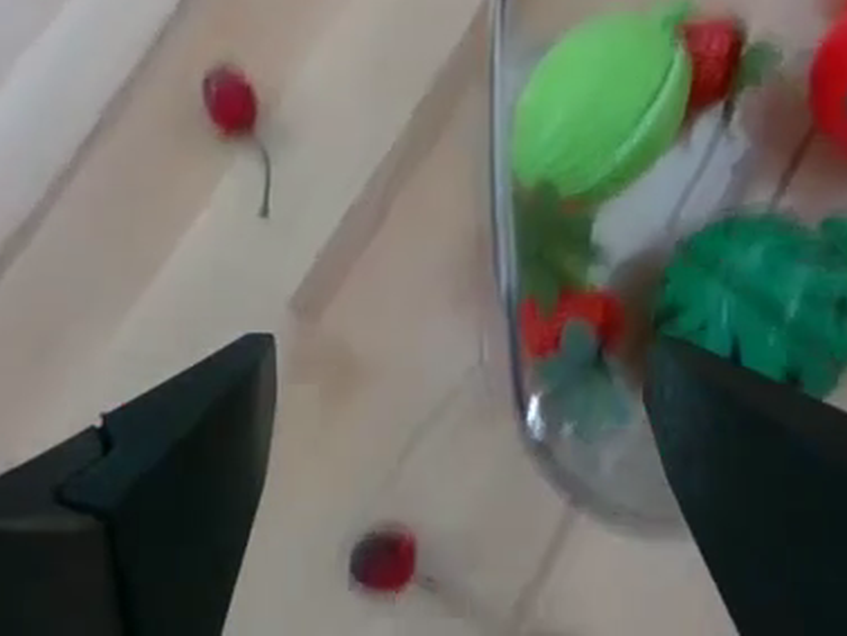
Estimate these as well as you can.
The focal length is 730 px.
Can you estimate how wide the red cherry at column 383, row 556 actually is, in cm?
2.1 centimetres
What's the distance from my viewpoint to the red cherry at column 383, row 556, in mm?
225 millimetres
